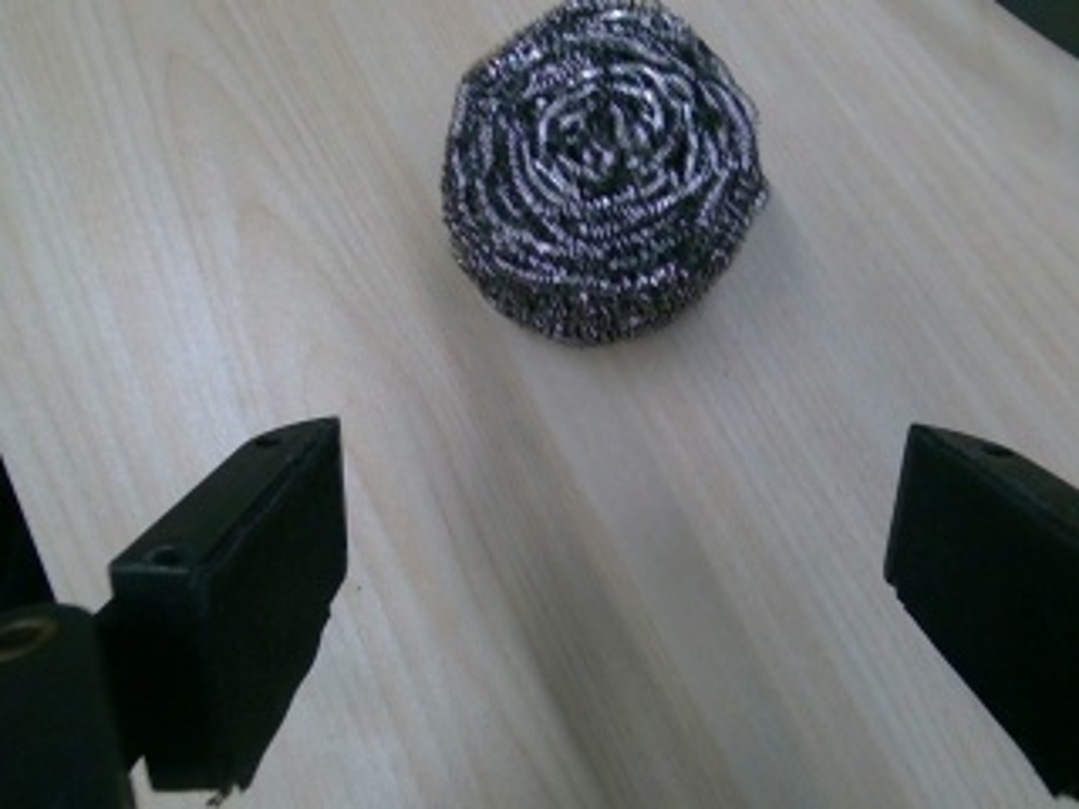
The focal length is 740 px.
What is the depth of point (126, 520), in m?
0.15
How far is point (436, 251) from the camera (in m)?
0.16
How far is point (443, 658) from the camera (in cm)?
14.7
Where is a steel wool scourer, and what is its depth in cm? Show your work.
Pixel: (601, 163)
Edges: (465, 272), (730, 73)
Apparent span = √((730 - 465)² + (272 - 73)²) = 331 px
True span ≈ 5.7 cm
Depth = focal length × true span / apparent span = 740 × 5.7 / 331 = 12.7 cm
